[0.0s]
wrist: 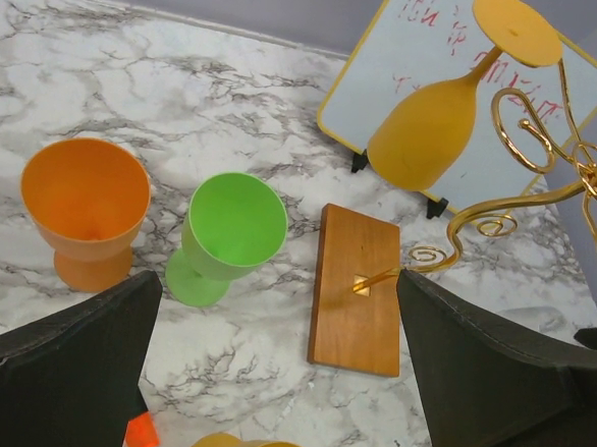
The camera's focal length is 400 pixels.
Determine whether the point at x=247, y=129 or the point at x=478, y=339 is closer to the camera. point at x=478, y=339
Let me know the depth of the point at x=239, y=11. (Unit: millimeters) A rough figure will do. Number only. 619
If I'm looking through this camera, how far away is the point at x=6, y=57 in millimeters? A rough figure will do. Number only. 463
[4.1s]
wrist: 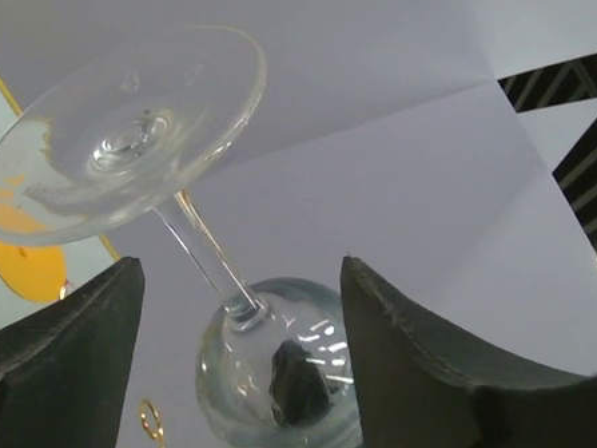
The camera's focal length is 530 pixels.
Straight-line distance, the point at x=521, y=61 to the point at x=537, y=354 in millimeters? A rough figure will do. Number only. 494
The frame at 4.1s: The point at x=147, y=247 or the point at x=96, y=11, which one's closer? point at x=96, y=11
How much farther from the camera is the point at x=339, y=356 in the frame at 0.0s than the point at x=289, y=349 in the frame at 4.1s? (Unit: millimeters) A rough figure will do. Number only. 301
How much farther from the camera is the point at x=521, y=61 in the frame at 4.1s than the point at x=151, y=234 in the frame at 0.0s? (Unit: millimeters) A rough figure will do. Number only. 469
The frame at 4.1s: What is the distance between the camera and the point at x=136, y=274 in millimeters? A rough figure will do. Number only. 136
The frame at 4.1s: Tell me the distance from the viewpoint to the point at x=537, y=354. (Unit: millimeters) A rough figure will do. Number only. 821
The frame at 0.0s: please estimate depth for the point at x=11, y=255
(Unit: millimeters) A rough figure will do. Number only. 387
